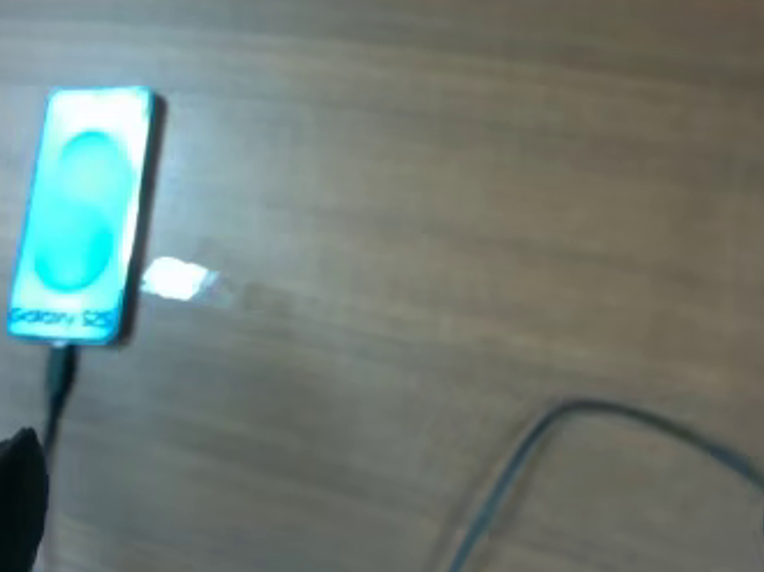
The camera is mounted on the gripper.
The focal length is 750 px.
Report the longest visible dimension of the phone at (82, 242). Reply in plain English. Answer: I'd guess 14.6 cm.
